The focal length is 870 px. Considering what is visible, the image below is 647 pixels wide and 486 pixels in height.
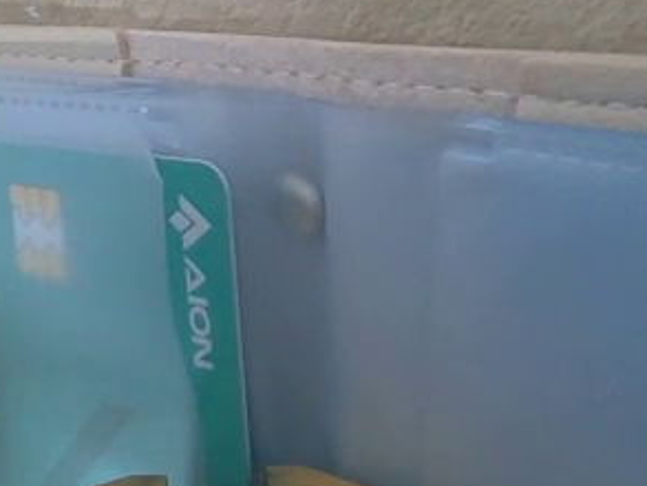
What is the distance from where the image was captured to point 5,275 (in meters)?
0.102

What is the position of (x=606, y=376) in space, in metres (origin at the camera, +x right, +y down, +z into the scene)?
(0.022, 0.011, 0.073)

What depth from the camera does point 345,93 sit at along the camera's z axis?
80 millimetres

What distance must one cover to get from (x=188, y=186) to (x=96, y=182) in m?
0.012

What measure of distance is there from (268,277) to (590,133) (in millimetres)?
33

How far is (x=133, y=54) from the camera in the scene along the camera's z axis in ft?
0.306

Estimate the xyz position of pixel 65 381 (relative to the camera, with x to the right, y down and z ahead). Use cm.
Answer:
(-3.1, 1.7, 10.2)

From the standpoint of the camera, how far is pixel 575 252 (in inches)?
2.81

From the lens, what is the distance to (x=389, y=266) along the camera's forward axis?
80mm

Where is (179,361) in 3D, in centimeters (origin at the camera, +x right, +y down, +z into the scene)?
(-1.6, 1.3, 9.4)

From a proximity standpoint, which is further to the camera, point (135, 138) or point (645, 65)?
point (135, 138)

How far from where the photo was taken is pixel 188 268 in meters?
0.089

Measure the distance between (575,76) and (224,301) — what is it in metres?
0.040

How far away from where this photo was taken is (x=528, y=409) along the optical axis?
0.079 m

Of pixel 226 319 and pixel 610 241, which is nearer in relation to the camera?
pixel 610 241

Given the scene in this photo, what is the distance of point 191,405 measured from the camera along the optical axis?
9.5 cm

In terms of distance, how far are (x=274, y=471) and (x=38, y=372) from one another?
3.4 cm

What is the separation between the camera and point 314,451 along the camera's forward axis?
0.093 meters

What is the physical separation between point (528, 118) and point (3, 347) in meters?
0.070
